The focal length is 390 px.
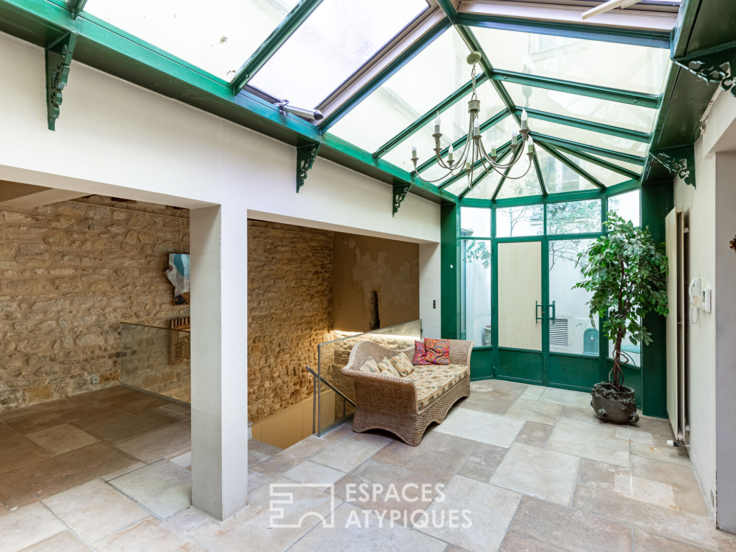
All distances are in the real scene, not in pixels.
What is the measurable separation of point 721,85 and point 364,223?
9.32 feet

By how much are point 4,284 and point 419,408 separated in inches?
172

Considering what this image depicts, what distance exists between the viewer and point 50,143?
5.80 feet

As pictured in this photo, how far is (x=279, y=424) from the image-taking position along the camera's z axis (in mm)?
6348

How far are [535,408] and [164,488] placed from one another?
12.7 ft

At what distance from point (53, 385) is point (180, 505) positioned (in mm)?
2921

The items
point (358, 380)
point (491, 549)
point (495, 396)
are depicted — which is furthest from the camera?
point (495, 396)

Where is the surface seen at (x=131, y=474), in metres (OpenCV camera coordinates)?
(-1.86, 1.56, 3.08)

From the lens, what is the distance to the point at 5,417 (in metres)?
4.05

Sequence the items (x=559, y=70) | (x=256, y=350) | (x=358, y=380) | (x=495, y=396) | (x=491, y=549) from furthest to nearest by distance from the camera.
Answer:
(x=256, y=350), (x=495, y=396), (x=358, y=380), (x=559, y=70), (x=491, y=549)

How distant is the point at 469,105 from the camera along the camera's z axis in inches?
87.5

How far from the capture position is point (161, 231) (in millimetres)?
5167

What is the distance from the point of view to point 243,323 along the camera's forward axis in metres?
2.66

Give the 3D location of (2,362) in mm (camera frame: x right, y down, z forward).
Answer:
(-3776, 891, 4062)

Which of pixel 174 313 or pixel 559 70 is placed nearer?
pixel 559 70

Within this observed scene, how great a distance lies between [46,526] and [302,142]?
3.05 metres

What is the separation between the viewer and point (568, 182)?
510 cm

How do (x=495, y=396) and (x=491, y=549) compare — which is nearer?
(x=491, y=549)

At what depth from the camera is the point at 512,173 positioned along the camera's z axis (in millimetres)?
5126

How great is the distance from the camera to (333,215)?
3.54 m

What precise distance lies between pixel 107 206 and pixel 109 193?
119 inches

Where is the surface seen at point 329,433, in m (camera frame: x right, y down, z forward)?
(-0.38, 1.58, 3.92)

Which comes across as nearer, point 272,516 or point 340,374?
point 272,516
